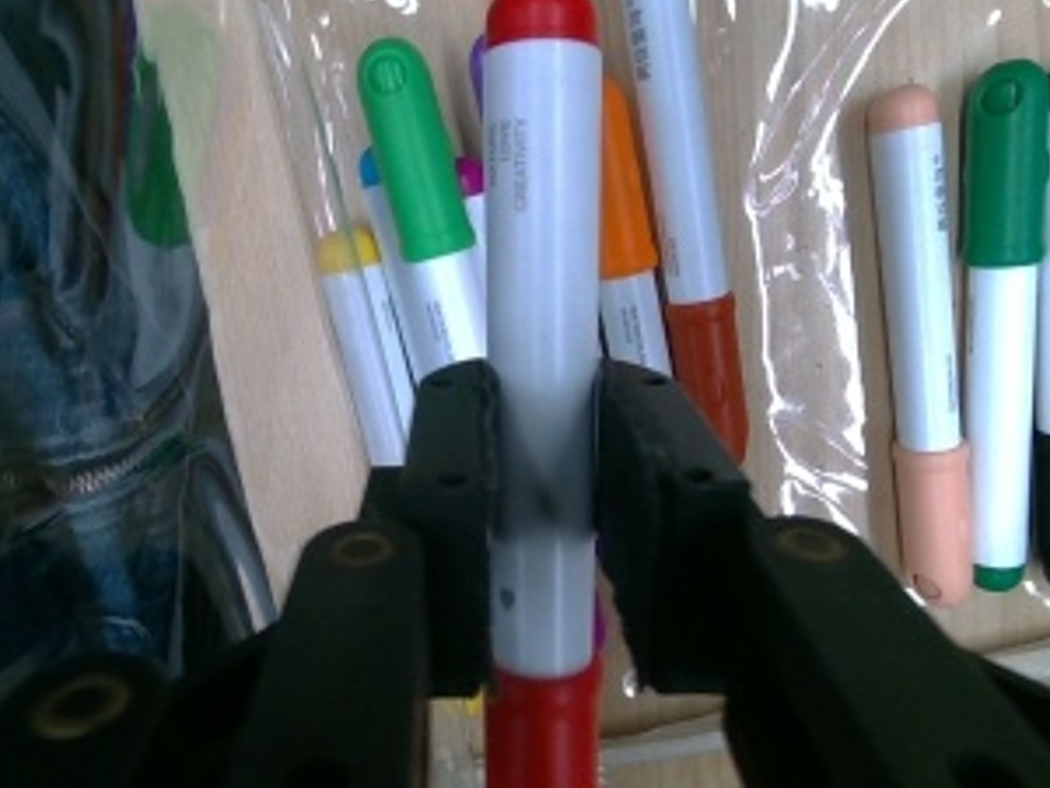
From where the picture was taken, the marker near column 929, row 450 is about 19.4 centimeters away.
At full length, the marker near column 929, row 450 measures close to 13.6 centimeters.
